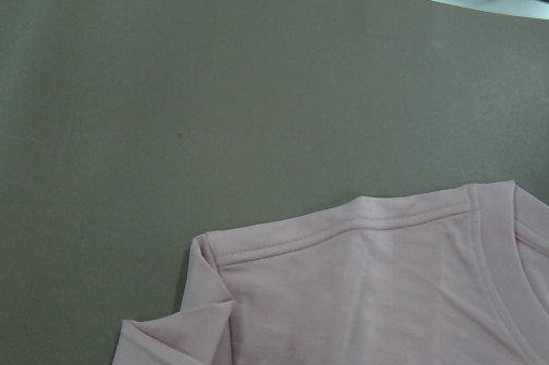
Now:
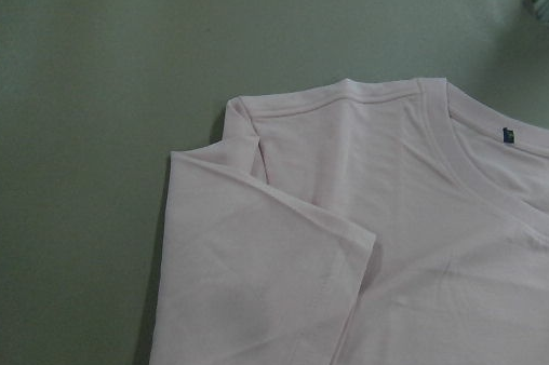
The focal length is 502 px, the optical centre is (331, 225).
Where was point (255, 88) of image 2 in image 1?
[231, 218]
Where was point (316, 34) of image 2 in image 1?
[325, 131]
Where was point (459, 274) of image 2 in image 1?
out of view
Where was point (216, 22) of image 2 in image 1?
[190, 126]
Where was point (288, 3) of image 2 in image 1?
[290, 91]
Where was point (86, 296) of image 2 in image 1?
out of view
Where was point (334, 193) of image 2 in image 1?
out of view
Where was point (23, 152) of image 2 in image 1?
out of view
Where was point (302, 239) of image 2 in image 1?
out of view
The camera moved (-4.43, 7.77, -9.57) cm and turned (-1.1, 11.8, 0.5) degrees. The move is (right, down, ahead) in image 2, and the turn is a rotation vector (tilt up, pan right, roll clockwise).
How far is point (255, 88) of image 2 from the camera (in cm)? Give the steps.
In image 1: (231, 218)
Lens distortion: small
Without the rotation = (231, 218) rotated by (1.1, -11.8, -0.5) degrees = (117, 209)
Parallax in x = 117 - 255 = -138 px
Pixels from centre = 117 - 331 = -214 px
Depth = (focal length × move right - pixels from centre × move ahead) / parallax = (502 × (-4.43) - (-214) × (-9.57)) / (-138) = (-2223.86 - 2047.98) / (-138) = -4271.84 / (-138) = 31.0 cm
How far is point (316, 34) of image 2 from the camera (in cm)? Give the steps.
In image 1: (325, 131)
Lens distortion: small
Without the rotation = (325, 131) rotated by (1.1, -11.8, -0.5) degrees = (219, 119)
Parallax in x = 219 - 316 = -97 px
Pixels from centre = 219 - 331 = -112 px
Depth = (focal length × move right - pixels from centre × move ahead) / parallax = (502 × (-4.43) - (-112) × (-9.57)) / (-97) = (-2223.86 - 1071.84) / (-97) = -3295.7 / (-97) = 34.0 cm
